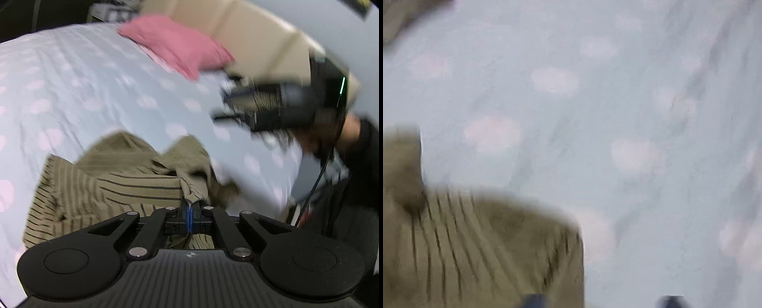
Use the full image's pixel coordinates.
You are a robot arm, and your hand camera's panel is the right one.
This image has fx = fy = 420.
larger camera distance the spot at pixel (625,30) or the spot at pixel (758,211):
spot at pixel (625,30)
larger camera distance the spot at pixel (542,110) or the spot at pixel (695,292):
spot at pixel (542,110)
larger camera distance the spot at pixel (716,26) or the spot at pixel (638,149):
spot at pixel (716,26)
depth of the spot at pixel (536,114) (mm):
485
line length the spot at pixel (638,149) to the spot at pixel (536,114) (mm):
129
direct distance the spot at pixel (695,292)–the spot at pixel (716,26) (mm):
522
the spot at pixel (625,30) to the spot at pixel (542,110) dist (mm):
241
